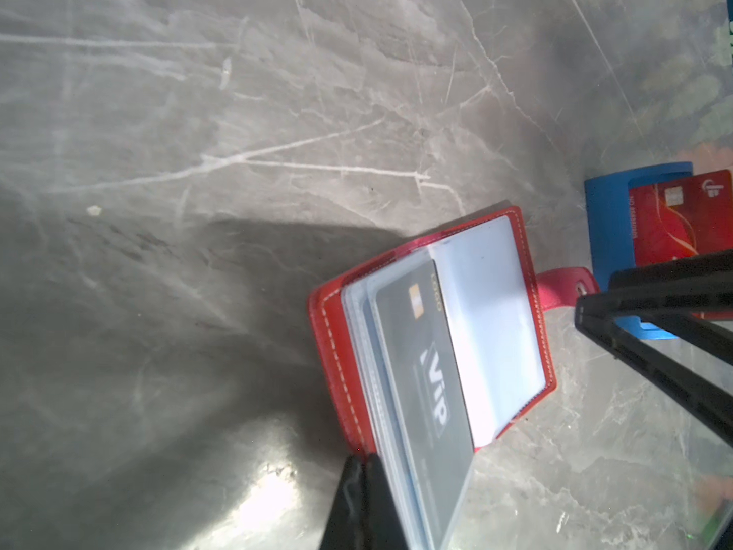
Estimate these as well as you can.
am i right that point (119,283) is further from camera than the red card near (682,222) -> no
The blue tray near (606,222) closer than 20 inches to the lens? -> yes
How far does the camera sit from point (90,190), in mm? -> around 97 millimeters
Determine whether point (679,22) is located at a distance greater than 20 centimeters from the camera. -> yes
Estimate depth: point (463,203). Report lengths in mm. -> around 172 millimeters
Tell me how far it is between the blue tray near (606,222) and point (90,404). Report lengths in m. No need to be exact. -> around 0.28 meters
